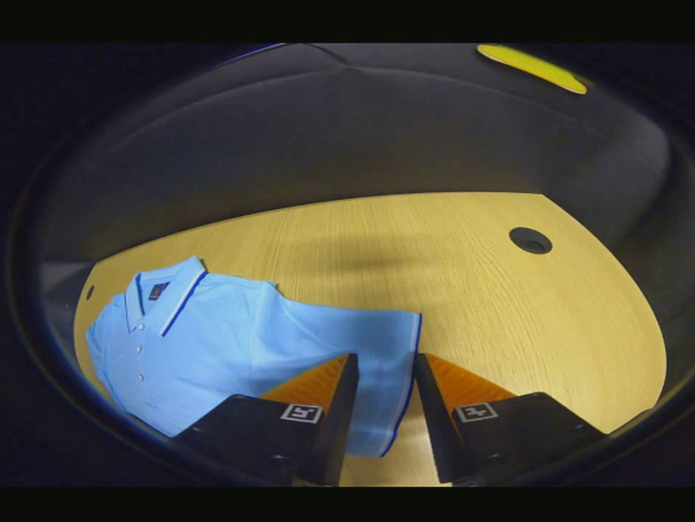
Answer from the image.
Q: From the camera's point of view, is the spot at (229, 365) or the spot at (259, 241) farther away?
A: the spot at (259, 241)
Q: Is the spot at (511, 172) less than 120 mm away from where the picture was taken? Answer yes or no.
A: no
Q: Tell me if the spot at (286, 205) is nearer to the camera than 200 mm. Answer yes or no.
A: no
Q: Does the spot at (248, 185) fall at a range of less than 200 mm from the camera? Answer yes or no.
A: no
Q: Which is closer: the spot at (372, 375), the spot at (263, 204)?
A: the spot at (372, 375)
